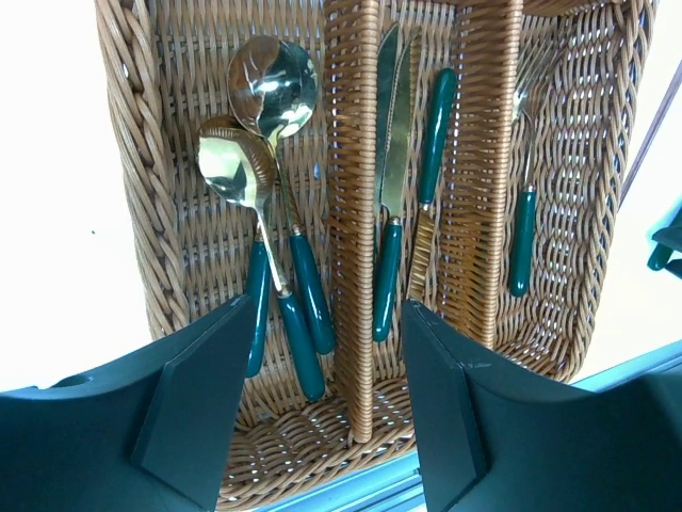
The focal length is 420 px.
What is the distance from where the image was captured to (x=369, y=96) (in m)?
0.189

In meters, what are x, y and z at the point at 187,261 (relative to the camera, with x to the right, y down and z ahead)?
(-0.083, 0.001, 0.224)

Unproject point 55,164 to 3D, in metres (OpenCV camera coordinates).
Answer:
(-0.133, -0.044, 0.193)

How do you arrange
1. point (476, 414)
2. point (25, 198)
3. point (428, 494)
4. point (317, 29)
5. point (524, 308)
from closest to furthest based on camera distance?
point (476, 414) < point (428, 494) < point (25, 198) < point (317, 29) < point (524, 308)

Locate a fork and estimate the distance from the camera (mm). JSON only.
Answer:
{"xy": [522, 224], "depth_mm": 312}

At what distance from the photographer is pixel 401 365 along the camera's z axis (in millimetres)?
310

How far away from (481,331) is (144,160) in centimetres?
21.3

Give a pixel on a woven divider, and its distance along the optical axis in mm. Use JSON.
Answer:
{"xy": [352, 160], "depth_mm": 209}

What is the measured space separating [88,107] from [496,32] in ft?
0.683

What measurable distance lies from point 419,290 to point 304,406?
11.3 centimetres

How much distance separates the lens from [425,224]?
0.280 metres

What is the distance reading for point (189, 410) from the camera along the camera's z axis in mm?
90

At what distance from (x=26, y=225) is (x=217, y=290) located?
0.312 ft

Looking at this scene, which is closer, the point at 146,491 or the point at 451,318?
the point at 146,491

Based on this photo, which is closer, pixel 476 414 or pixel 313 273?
pixel 476 414

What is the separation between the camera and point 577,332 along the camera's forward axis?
308 mm

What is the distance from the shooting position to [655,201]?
40.4 centimetres

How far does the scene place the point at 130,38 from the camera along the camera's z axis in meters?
0.147

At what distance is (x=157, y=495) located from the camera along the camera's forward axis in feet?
0.257
